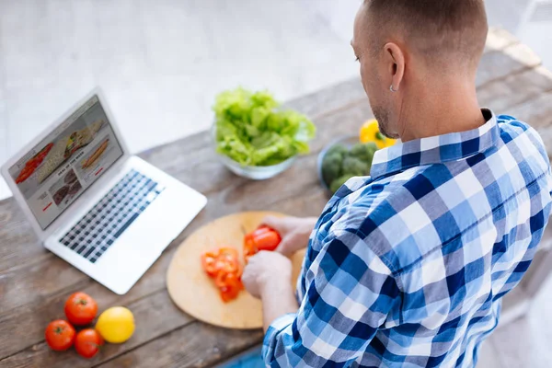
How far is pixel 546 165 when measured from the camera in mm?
968

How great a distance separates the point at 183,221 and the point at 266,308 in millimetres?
377

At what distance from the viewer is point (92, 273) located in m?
1.37

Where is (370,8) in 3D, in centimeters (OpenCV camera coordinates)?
(15, -28, 88)

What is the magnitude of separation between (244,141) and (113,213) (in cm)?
42

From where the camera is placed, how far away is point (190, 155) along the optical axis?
1643 mm

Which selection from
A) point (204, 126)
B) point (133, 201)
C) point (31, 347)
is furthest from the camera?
point (204, 126)

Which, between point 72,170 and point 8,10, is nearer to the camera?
point 72,170

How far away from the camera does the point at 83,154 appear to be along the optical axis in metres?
1.44

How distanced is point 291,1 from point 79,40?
1345 mm

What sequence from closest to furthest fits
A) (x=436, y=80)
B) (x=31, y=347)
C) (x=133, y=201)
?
(x=436, y=80) → (x=31, y=347) → (x=133, y=201)

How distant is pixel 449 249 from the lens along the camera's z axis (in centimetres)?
84

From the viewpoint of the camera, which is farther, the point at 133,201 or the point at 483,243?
the point at 133,201

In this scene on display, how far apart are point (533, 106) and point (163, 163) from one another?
1193mm

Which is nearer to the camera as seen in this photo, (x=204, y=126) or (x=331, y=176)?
(x=331, y=176)

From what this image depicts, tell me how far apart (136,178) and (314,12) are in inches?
91.4

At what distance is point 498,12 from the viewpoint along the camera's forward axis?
11.1ft

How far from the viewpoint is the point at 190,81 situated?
3.05 meters

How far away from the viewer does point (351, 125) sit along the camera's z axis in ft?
5.71

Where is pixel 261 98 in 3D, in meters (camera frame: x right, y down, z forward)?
(-0.04, -0.25, 1.63)

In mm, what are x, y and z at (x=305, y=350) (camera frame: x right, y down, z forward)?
(52, 289, 952)

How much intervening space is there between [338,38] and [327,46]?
0.11 meters

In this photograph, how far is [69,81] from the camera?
300 cm
